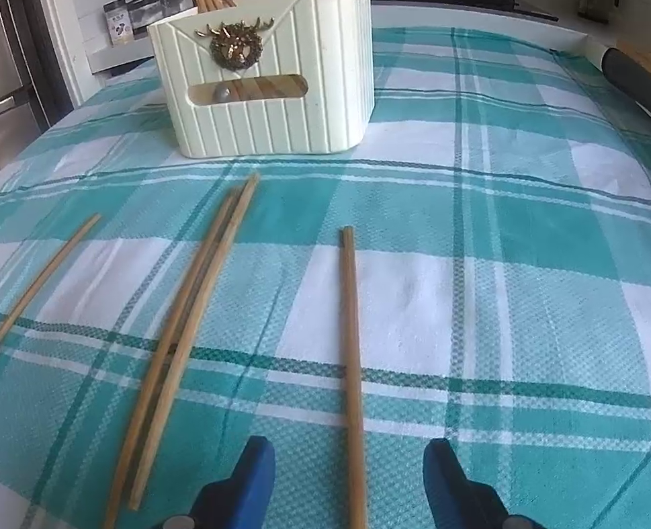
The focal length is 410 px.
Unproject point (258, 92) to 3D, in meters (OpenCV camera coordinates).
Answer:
(-0.050, -0.129, 0.287)

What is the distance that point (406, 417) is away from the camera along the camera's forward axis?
0.494ft

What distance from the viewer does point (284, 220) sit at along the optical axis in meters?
0.253

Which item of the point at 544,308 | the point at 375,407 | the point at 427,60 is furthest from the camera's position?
the point at 427,60

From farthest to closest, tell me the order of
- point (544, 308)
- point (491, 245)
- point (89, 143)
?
point (89, 143) > point (491, 245) > point (544, 308)

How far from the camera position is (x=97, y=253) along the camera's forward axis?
25.6 cm

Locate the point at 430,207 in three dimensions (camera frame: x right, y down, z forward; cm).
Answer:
(6.4, -3.7, 25.1)

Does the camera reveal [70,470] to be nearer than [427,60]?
Yes

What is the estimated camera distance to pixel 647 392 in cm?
14.0

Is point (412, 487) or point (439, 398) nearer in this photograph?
point (412, 487)

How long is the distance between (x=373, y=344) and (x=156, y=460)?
10.6 cm

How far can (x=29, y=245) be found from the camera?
0.929ft

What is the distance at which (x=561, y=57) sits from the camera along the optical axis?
56.4 centimetres

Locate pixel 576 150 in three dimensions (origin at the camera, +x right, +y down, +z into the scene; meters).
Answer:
(0.212, -0.107, 0.300)

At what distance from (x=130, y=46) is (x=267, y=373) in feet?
2.931

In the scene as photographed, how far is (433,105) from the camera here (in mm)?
373

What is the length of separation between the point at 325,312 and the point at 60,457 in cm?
14.6

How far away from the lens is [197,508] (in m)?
0.076

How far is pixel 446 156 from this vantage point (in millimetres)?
295

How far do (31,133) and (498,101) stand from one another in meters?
1.093

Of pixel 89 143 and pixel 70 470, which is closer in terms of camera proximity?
pixel 70 470

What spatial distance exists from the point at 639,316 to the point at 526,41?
0.628 m

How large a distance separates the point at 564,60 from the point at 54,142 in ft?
2.612
